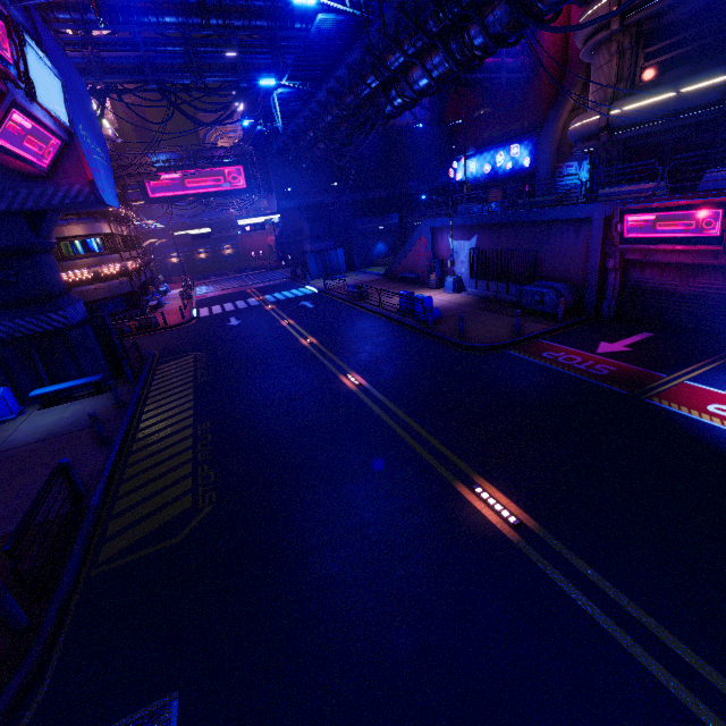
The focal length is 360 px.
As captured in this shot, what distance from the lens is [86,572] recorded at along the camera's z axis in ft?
23.2

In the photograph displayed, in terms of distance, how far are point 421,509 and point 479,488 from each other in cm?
133

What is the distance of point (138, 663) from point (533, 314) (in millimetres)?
18028

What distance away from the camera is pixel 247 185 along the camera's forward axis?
51344 mm

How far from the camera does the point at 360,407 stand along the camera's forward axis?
1168 centimetres

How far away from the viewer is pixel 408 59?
48.4 ft

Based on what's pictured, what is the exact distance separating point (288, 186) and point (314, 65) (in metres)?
18.3

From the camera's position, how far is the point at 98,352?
1600cm

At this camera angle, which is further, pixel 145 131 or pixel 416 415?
pixel 145 131

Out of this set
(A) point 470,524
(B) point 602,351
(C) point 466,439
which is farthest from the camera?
(B) point 602,351

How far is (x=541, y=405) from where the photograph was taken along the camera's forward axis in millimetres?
10352

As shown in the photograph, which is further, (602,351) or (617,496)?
(602,351)

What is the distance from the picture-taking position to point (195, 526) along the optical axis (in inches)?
307

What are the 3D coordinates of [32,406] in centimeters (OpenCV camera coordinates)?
(-1386, 183, 1522)

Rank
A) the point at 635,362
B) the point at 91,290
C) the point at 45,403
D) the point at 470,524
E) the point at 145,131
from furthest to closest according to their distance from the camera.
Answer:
the point at 145,131 > the point at 91,290 > the point at 45,403 > the point at 635,362 > the point at 470,524

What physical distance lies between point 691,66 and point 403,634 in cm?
2389

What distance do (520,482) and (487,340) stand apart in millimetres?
8371

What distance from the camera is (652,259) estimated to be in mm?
14125

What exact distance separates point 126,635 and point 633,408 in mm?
11986

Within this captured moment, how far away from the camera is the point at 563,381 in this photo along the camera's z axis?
11453mm

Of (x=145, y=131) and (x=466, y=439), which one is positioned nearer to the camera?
(x=466, y=439)

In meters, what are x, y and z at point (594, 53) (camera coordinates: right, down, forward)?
(12.41, -16.54, 19.42)

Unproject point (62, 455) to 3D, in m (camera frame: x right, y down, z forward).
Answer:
(-9.13, 2.81, 11.05)
